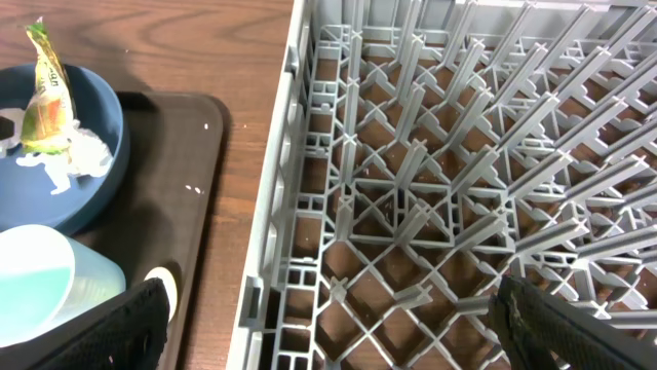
Operator: does the tool need to go right to center on the light blue cup at x=53, y=288
Write 1 for yes and 0 for no.
Robot: 0
Operator: From the fingertips, how far forward (along the gripper axis) is the dark brown tray at x=145, y=232 in inches?
Robot: 7.7 in
Operator: gap between jaw tips and the snack wrapper at x=48, y=118 in inches?
Robot: 14.0 in
Operator: Find the left/right offset of the dark brown tray at x=145, y=232 relative to the tips of the gripper. Report lengths in inches.
Robot: left: 6.8 in
